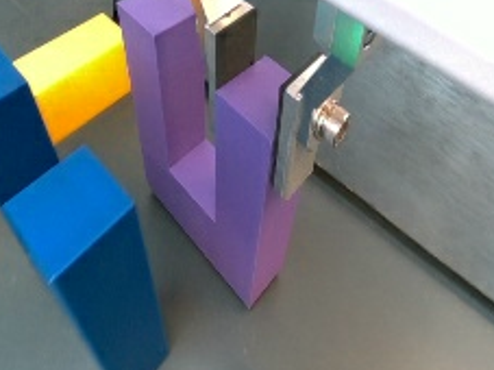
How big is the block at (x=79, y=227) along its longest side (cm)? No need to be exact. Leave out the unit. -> 10
